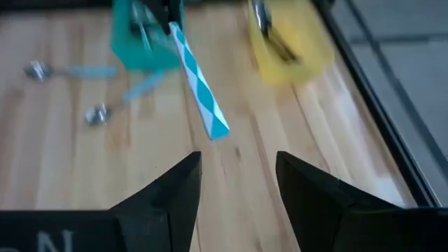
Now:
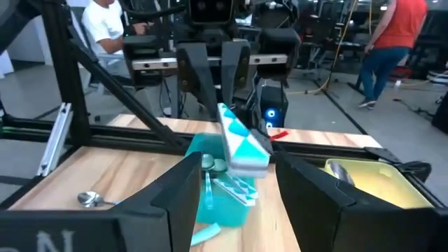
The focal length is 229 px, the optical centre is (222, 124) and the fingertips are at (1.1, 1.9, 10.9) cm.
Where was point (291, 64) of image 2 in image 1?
out of view
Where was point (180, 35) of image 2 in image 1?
out of view
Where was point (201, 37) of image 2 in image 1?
out of view
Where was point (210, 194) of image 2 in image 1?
[147, 47]
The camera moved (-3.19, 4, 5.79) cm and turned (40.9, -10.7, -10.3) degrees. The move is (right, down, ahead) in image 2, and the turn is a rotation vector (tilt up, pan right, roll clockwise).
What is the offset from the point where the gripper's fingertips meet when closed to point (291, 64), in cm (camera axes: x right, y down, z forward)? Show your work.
In image 1: out of view, so can't triangulate
Depth ≈ 25.7 cm
Right of the camera = (x - centre x) × depth / focal length = (291 - 222) × 25.7 / 229 = 7.7 cm
Down from the camera = (y - centre y) × depth / focal length = (64 - 124) × 25.7 / 229 = -6.7 cm
Offset = (right, down, depth) - fingertips = (7.7, -6.7, 25.7) - (1.1, 1.9, 10.9) = (6.6, -8.6, 14.8) cm
Between the fingers? no
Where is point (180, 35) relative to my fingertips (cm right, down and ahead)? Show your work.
In image 1: out of view, so can't triangulate
Depth ≈ 24.2 cm
Right of the camera = (x - centre x) × depth / focal length = (180 - 222) × 24.2 / 229 = -4.4 cm
Down from the camera = (y - centre y) × depth / focal length = (35 - 124) × 24.2 / 229 = -9.4 cm
Offset = (right, down, depth) - fingertips = (-4.4, -9.4, 24.2) - (1.1, 1.9, 10.9) = (-5.5, -11.3, 13.3) cm
Between the fingers? no
